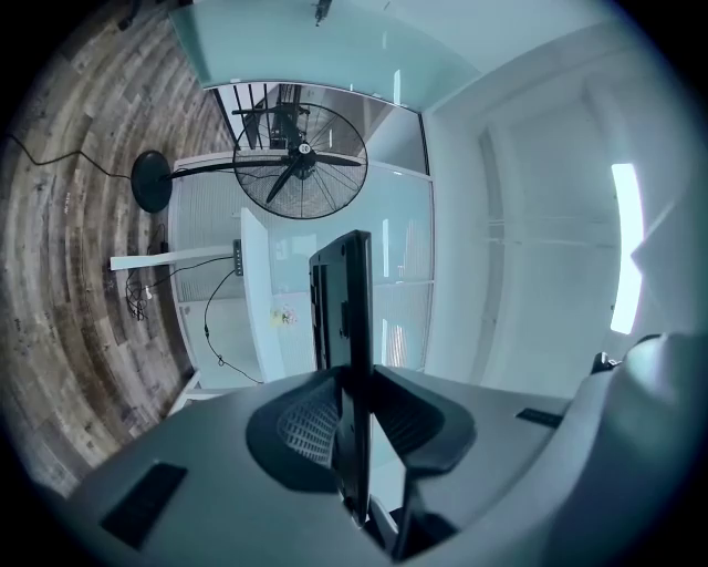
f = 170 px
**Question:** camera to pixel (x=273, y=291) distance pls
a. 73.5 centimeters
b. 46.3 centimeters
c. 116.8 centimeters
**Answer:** c

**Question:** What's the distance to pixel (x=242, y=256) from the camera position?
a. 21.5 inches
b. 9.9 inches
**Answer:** a

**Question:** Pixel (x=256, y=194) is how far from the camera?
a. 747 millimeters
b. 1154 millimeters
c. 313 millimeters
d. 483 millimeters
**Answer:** a

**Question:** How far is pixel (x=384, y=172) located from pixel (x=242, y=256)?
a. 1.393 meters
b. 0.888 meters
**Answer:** a

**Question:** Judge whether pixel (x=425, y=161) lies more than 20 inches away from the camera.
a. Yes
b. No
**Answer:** a

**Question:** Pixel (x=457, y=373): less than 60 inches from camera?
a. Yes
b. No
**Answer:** b

